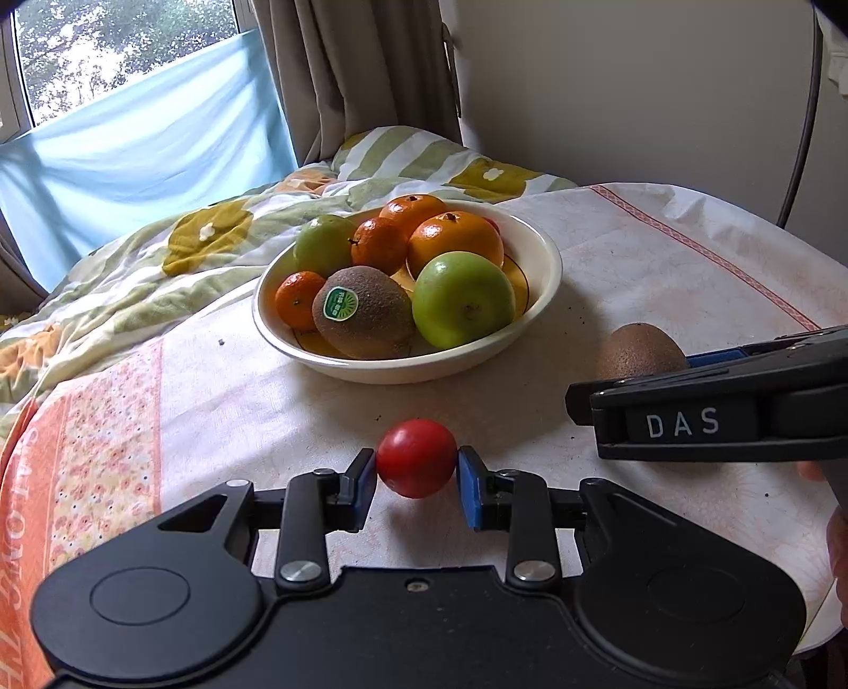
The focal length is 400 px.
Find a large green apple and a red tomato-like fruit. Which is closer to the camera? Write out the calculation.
Large green apple: at (464, 297), depth ≈ 18.8 cm
Red tomato-like fruit: at (416, 455), depth ≈ 13.6 cm
Depths: 13.6 < 18.8
Closer to the camera: red tomato-like fruit
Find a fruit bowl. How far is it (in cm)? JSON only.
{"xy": [534, 262], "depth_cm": 25.1}
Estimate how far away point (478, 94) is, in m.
1.115
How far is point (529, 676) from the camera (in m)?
0.039
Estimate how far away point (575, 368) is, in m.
0.210
